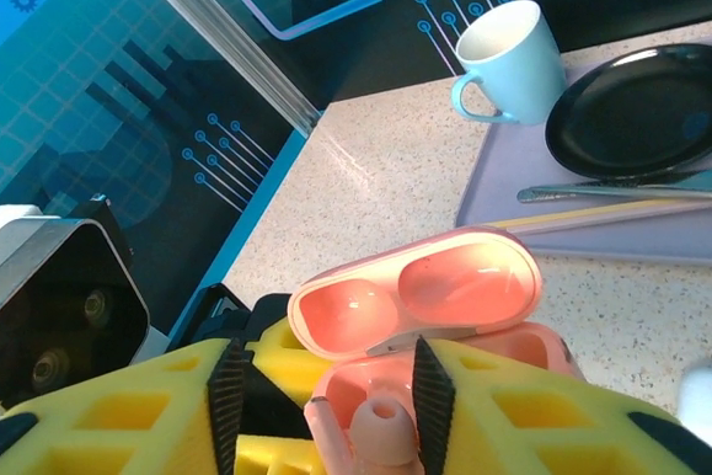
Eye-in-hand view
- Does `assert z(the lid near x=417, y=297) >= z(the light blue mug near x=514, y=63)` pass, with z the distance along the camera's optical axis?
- no
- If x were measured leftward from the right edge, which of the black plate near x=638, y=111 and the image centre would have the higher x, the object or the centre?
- the centre
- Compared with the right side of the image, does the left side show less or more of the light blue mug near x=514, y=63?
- less
